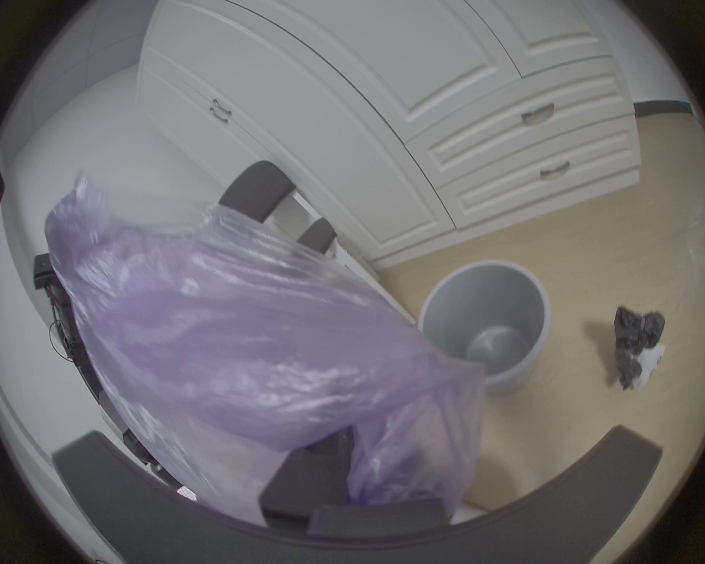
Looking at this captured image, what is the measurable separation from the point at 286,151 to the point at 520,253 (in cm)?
90.1

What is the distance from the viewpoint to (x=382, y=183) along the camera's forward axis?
2.047 ft

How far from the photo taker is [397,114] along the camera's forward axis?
0.424m

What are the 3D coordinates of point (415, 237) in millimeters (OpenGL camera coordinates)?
(267, 191, -770)

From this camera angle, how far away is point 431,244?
30.70 inches

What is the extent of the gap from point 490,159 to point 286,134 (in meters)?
0.677

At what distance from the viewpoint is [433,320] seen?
1.226 ft

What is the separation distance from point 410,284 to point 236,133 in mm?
975

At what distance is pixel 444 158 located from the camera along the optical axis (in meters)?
0.483

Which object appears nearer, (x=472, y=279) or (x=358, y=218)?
(x=472, y=279)

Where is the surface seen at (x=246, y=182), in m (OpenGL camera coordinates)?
(-0.420, 0.399, -0.644)

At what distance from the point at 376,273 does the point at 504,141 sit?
810 mm

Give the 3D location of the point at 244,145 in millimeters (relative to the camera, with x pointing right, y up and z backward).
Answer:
(-449, 572, -619)

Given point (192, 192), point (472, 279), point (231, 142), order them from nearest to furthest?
point (472, 279) < point (231, 142) < point (192, 192)

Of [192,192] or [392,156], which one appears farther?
[192,192]

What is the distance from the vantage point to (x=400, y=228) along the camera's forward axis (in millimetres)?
760

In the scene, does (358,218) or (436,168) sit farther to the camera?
(358,218)

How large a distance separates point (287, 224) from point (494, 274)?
91.8 cm

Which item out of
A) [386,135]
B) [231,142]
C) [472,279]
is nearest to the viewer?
[472,279]

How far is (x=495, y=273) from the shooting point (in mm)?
317

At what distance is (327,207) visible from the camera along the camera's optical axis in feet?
2.583

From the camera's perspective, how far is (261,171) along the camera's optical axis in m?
0.639

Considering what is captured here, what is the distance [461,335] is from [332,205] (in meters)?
0.673
